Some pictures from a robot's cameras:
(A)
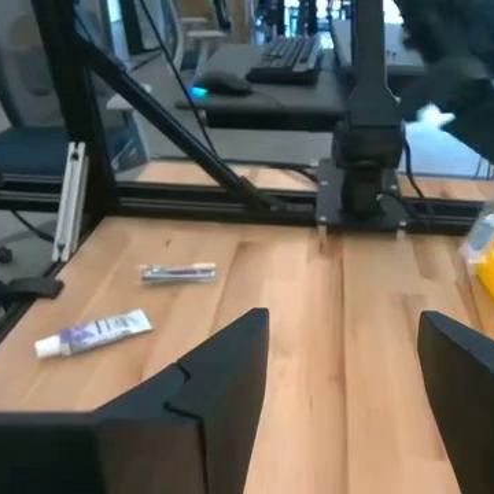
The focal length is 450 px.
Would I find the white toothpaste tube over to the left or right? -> left
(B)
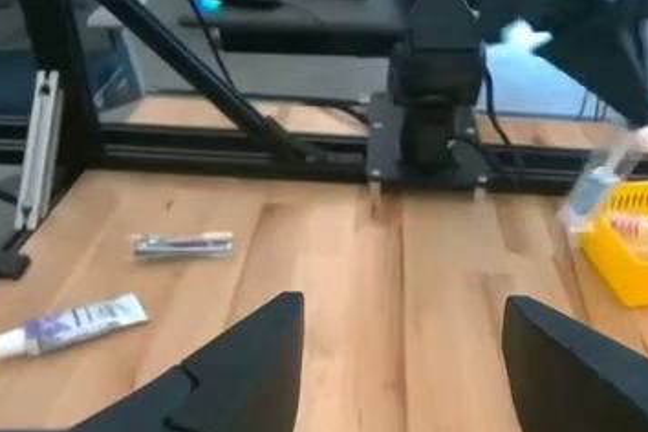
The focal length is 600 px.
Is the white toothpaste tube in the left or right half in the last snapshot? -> left
